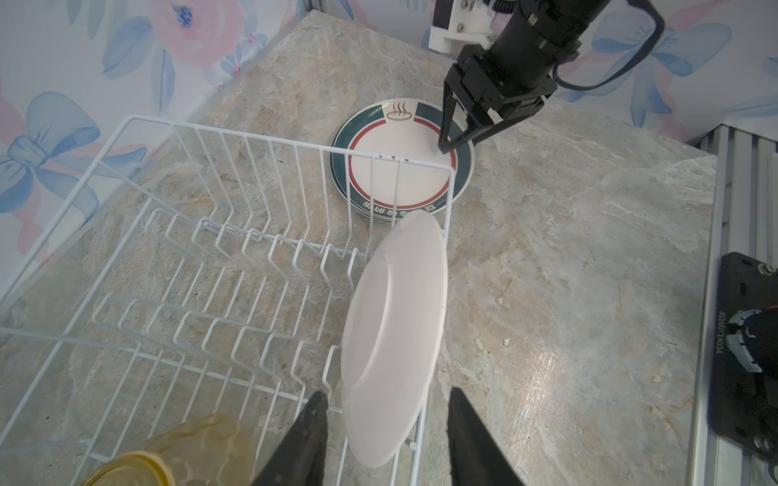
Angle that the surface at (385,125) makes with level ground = 21 degrees
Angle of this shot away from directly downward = 24 degrees
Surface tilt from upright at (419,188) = 80 degrees
